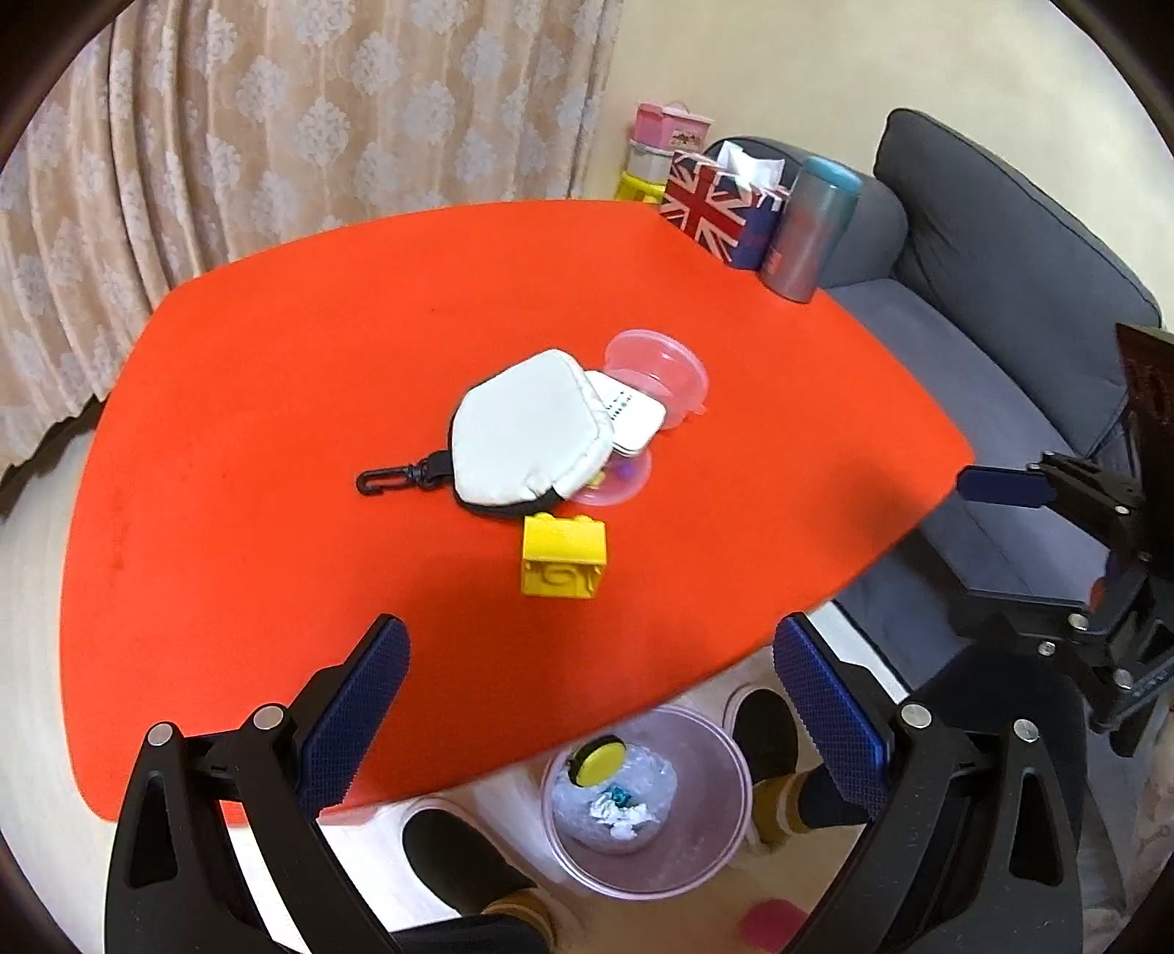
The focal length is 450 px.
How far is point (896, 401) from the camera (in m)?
0.344
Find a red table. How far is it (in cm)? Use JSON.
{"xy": [294, 441], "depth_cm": 21.4}
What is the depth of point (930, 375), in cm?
48.4
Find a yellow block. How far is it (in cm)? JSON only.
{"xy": [563, 555], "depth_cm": 16.8}
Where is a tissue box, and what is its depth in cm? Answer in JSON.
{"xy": [723, 206], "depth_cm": 40.2}
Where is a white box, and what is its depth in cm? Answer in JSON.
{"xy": [632, 412], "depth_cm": 22.0}
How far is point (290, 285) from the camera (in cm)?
30.6
